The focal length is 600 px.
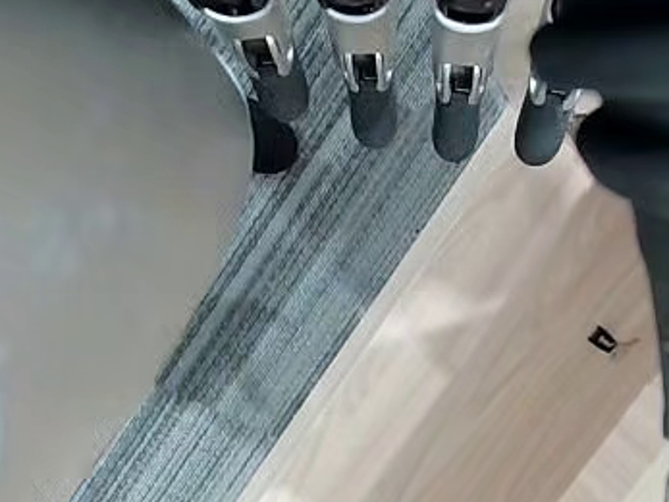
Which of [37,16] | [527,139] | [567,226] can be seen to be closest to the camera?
[37,16]

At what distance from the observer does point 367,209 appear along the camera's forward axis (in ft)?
2.17

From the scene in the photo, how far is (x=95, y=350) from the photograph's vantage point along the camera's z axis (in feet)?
0.31

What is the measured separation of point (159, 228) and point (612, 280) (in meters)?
0.63

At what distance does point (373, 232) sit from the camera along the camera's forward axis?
66.9 cm

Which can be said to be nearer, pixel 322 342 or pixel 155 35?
pixel 155 35

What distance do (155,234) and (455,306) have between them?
0.55 m

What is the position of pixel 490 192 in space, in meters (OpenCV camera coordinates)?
(0.158, -0.060, 0.598)

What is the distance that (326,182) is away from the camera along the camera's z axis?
65.2cm

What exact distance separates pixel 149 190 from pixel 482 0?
7.7 cm

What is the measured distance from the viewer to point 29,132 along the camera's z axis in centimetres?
7.7

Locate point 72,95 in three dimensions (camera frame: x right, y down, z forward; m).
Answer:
(-0.032, -0.019, 0.081)

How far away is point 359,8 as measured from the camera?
0.13 metres

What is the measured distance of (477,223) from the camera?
0.61 m

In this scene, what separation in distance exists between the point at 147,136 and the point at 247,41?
2.45 inches

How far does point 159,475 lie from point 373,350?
299 mm

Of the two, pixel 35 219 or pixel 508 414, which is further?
pixel 508 414

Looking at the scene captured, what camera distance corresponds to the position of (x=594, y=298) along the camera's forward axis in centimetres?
63.6

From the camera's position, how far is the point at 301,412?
0.68m

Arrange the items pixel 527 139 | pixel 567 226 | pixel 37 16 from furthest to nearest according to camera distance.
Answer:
pixel 567 226
pixel 527 139
pixel 37 16

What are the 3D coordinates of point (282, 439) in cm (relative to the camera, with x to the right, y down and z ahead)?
(-6.0, 21.9, 69.8)

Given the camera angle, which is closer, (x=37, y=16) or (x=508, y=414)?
(x=37, y=16)
